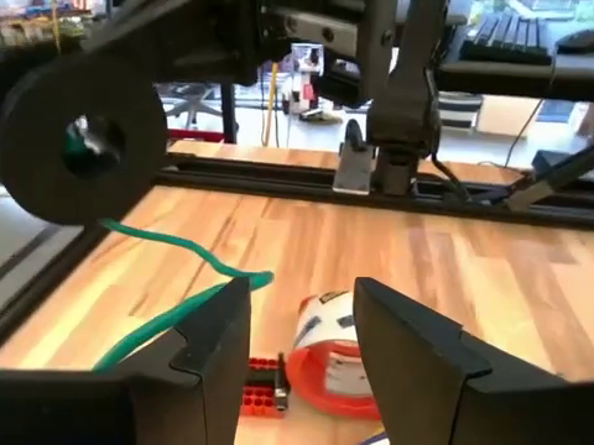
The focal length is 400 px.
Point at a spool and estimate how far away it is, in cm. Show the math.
Pixel: (324, 370)
Opposite edges: (310, 296), (337, 414)
Span in pixels = √((337 − 310)² + (414 − 296)²) = 121 px
Real span ≈ 9.0 cm
Depth = focal length × real span ÷ span in pixels = 400 × 9.0 ÷ 121 = 29.8 cm
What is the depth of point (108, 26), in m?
0.17
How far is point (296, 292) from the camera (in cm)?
43.2
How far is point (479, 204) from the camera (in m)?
0.53
